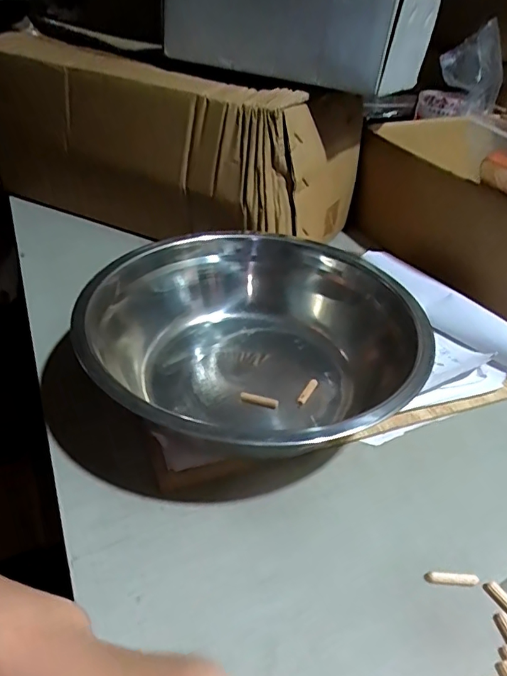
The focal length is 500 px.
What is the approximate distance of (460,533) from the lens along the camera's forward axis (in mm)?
319

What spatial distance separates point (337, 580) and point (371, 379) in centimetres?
14.1

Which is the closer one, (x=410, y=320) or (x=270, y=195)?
(x=410, y=320)

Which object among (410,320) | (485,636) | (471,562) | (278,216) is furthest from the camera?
(278,216)

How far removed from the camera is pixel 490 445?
14.76 inches

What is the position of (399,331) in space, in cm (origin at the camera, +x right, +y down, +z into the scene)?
(10.3, -0.5, 35.2)

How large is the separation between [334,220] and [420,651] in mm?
432

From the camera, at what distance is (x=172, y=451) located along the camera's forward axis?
338 millimetres

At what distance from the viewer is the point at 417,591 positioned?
288 millimetres

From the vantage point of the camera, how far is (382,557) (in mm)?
300

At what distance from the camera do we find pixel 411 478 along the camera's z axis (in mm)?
347

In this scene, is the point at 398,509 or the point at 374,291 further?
the point at 374,291

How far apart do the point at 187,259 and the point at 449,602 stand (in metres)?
0.321

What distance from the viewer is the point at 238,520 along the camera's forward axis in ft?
1.029

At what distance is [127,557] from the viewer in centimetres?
29.4

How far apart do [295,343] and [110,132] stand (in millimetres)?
426

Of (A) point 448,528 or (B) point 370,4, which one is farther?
(B) point 370,4

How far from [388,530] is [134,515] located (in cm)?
16.1

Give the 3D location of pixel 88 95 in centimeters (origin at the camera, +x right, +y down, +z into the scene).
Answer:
(-17.9, -26.3, 53.8)

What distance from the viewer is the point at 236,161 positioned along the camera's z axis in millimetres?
464

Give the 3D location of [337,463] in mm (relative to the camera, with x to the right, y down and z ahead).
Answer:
(59, 88, 351)

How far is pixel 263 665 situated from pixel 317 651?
29 mm

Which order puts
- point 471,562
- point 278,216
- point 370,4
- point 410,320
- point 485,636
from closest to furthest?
point 485,636 < point 471,562 < point 410,320 < point 370,4 < point 278,216
